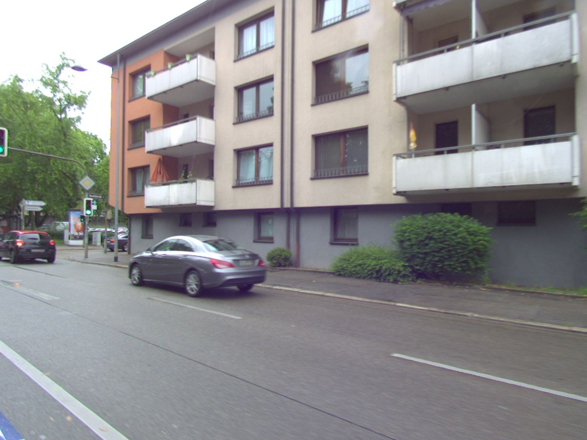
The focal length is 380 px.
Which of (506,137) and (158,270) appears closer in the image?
(158,270)

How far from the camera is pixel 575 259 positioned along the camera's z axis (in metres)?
9.78

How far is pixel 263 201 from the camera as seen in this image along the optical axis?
52.0 feet

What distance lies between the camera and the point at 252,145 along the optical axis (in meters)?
16.3

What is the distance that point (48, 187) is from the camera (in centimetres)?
3627

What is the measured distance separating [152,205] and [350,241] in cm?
1057

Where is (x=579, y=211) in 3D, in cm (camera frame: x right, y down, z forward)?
(673, -19, 909)

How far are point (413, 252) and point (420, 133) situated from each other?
4.33 m

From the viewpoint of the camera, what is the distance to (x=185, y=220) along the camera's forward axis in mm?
20214

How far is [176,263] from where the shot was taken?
9304mm

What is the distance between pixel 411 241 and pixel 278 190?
6.18m

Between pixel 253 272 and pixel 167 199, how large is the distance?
11.4m

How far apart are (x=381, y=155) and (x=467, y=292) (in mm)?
5132

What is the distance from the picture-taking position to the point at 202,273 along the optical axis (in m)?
8.67

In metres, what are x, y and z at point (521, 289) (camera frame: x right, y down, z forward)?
(5.54, 1.64, 9.38)

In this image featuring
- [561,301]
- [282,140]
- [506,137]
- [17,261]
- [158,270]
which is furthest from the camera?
[17,261]

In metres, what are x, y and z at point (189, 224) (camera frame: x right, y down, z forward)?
(-5.43, 0.25, 20.01)

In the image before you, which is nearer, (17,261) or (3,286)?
(3,286)

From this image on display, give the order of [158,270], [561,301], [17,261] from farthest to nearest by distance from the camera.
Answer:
1. [17,261]
2. [158,270]
3. [561,301]

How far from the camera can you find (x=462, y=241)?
9.87 meters

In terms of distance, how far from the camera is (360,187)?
1311 cm

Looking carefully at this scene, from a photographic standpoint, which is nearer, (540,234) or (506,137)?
(540,234)

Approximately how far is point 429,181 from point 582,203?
370cm
